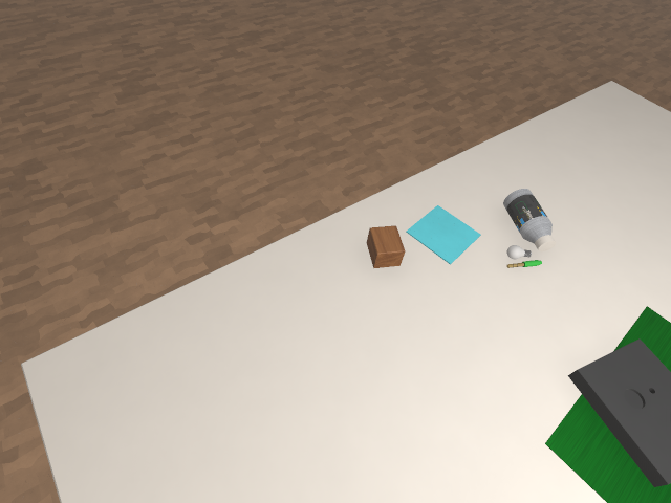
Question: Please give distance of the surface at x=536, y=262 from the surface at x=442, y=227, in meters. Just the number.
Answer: 0.165

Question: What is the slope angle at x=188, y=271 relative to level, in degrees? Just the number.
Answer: 0

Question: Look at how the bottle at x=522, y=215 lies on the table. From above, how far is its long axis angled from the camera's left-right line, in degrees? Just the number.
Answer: 80

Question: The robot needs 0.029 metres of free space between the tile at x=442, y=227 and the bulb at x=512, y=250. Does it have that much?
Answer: Yep.

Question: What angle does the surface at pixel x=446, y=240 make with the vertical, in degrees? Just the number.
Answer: 90

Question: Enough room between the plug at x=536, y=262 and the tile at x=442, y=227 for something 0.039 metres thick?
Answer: Yep.

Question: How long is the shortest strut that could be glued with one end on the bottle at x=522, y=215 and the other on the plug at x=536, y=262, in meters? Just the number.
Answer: 0.016

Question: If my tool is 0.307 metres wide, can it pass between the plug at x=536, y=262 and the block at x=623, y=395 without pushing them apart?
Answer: Nope.

